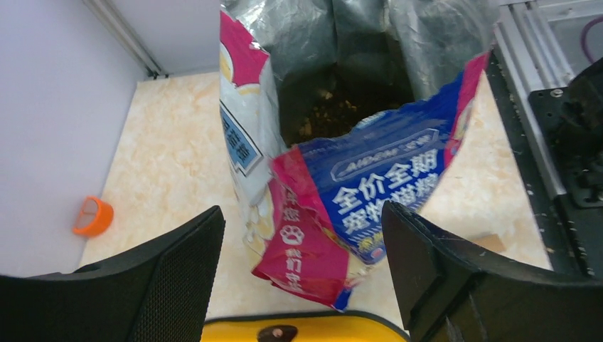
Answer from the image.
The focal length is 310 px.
how far is the pet food bag seen at <350, 74> away from the gripper tips
Report lengths in centimetres. Answer in JSON. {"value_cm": 25.7}
